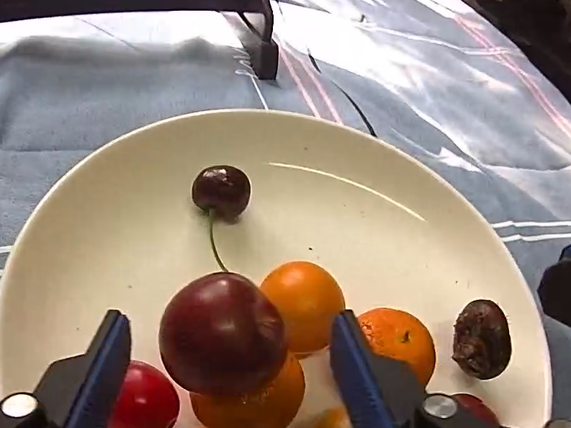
[request] Suppose a pointer is wrongly resting on the small red fruit at (145, 403) instead of the shrivelled dark fruit at (483, 338). To fix it, should it slide left or right in the picture?
[reply] right
[request] Suppose you tipped the photo onto its side so its top edge faced right. Which of the dark red plum or the small red fruit at (145, 403) would sit nearer the left edge?
[reply] the small red fruit
[request] Suppose the shrivelled dark fruit at (483, 338) is moved to where the dark red plum now sits. Which way does it go in the image, left or right?
[reply] left
[request] To get the small red fruit at (145, 403) out of the picture by the shortest sideways route, do I slide it left or right?
[reply] left
[request] Suppose a depth sensor read the dark red plum as exactly as far away as the cherry at (222, 192), and the reading for the cherry at (222, 192) was accurate. Was the reading for the dark red plum too high or too low?
[reply] too high
